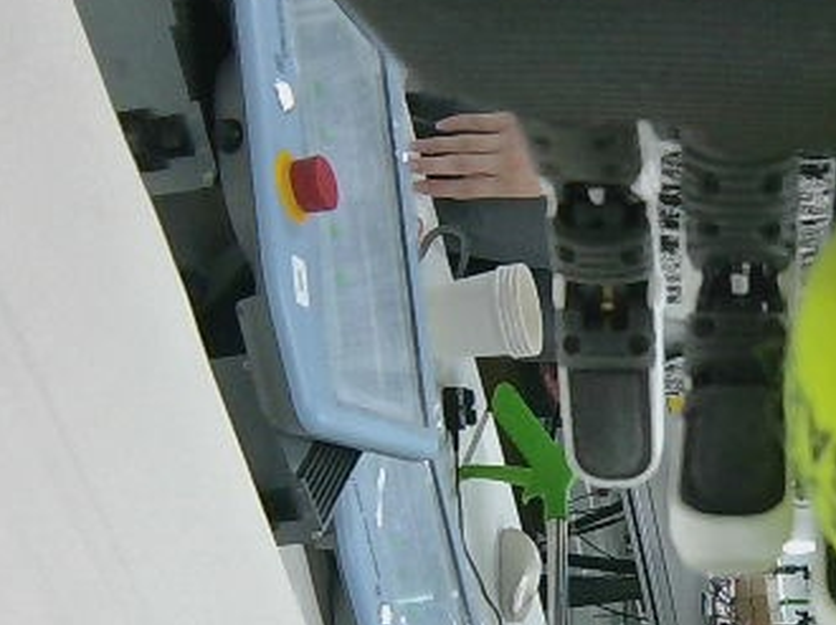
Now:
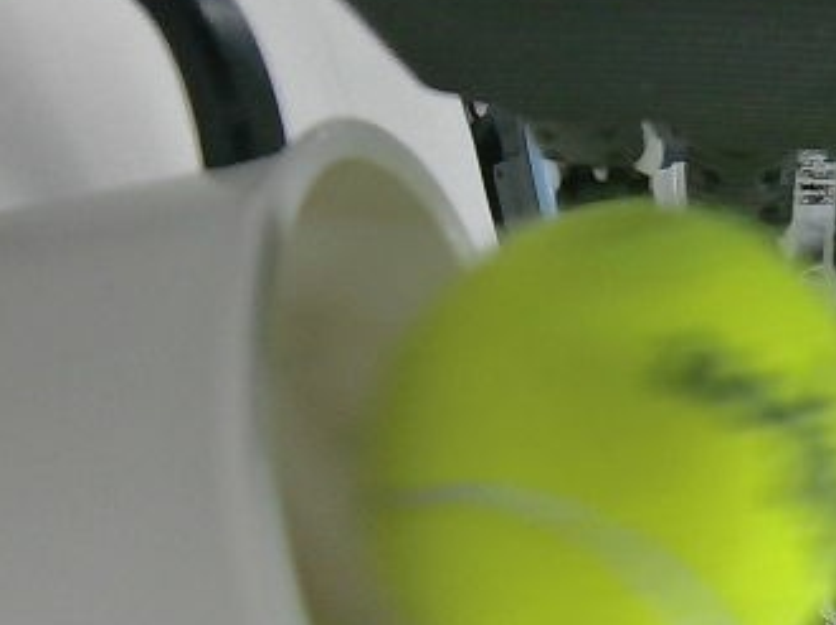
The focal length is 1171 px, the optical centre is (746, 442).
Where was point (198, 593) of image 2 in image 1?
out of view
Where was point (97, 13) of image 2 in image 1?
out of view
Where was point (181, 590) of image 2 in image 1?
out of view
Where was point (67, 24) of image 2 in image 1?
out of view
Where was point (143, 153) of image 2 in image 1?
out of view
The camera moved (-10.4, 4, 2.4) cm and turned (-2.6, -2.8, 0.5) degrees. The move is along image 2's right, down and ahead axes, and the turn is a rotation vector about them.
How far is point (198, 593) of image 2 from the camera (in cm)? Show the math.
In image 1: out of view, so can't triangulate
Depth by eye ≈ 12.3 cm
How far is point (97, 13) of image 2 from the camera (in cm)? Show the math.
In image 1: out of view, so can't triangulate
Depth by eye ≈ 24.5 cm
